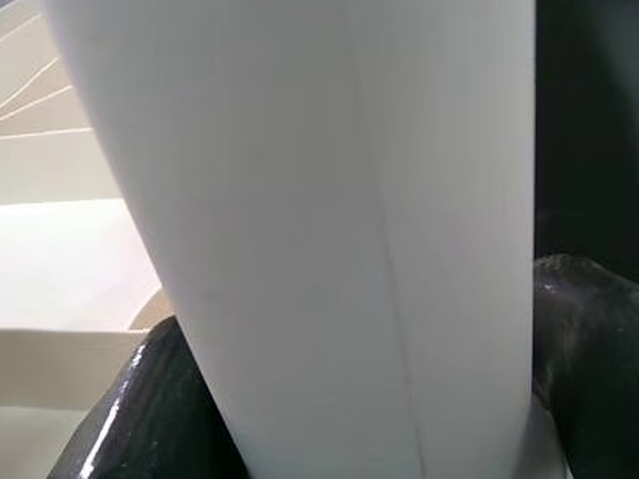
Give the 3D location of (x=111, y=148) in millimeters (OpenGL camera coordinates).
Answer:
(-18, 8, -56)

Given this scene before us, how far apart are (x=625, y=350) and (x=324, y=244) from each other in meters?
0.034

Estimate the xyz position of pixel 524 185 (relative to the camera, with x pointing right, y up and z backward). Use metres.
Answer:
(0.020, 0.005, -0.059)

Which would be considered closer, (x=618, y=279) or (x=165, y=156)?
(x=165, y=156)

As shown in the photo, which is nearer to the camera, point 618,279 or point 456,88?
point 456,88

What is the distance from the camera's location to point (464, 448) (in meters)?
0.063

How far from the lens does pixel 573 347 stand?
6.9 cm

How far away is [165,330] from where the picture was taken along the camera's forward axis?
0.239ft

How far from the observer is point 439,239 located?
0.054 m

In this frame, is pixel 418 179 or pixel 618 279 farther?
pixel 618 279

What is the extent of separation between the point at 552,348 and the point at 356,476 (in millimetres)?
27

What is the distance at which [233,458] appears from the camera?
0.069 meters

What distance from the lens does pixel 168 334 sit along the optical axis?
0.072m

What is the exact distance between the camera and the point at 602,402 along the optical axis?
63 mm

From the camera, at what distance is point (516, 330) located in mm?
62

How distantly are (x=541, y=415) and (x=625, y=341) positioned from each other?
0.016m

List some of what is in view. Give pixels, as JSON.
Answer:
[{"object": "leg", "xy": [310, 119]}]

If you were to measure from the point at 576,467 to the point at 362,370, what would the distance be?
31 millimetres
